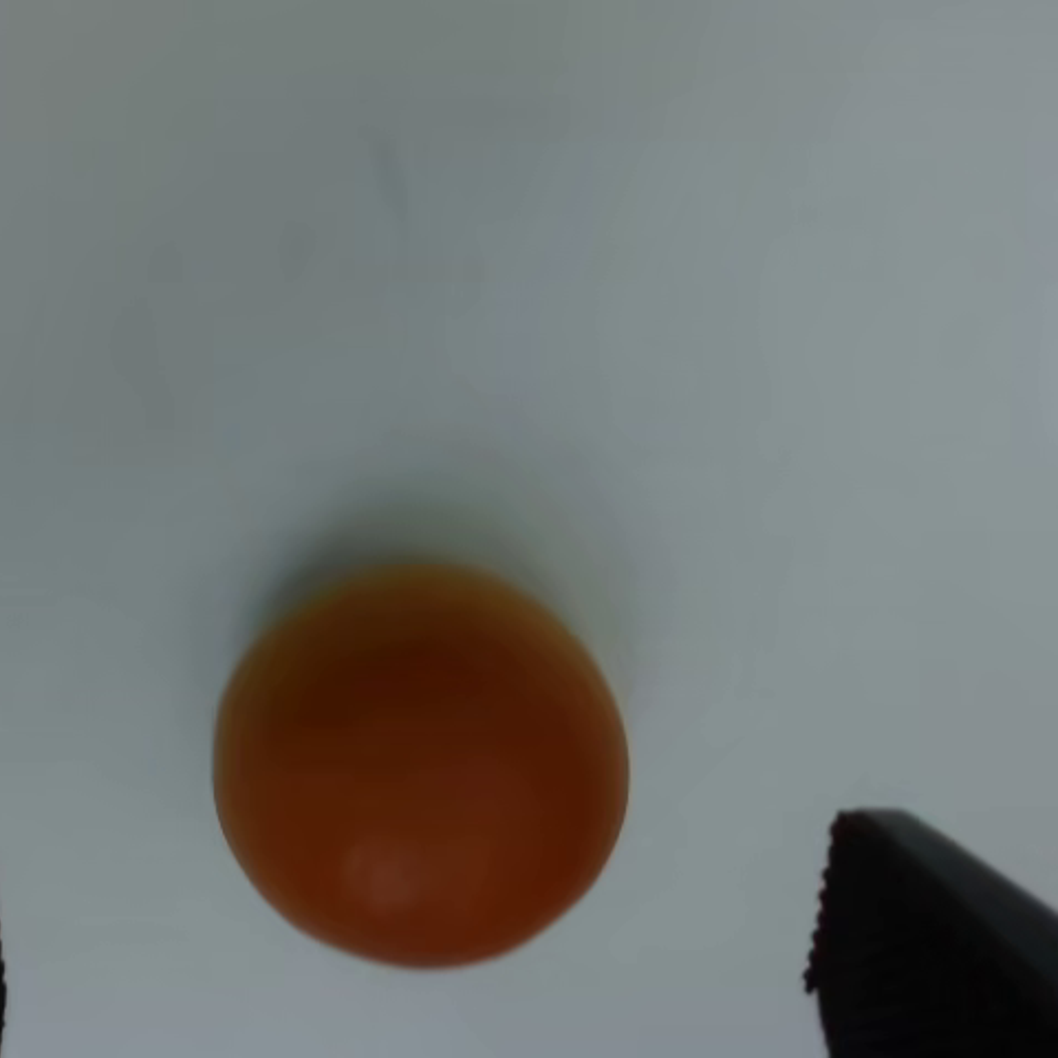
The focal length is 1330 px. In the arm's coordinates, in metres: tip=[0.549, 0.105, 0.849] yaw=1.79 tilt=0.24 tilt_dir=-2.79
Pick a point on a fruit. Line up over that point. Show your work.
Fruit: pixel (419, 761)
Going straight down, the gripper lands at: (403, 635)
Gap right in the picture: about 0.002 m
Gap up in the picture: about -0.018 m
Picture right, in the arm's axes = (cos(yaw), sin(yaw)) = (cos(1.79), sin(1.79)) = (-0.217, 0.976)
Picture up, in the arm's axes = (-sin(yaw), cos(yaw)) = (-0.976, -0.217)
Move = gap right * picture right + gap up * picture up = 0.002 * (-0.217, 0.976) + (-0.018) * (-0.976, -0.217) = (0.017, 0.006) m
New position = tip + move = (0.549, 0.105) + (0.017, 0.006) = (0.566, 0.111) m
Distance to move = sqrt(0.017^2 + 0.006^2) = 0.018 m
Lined up before the move (within 0.02 m)? 0.018 < 0.02, so yes
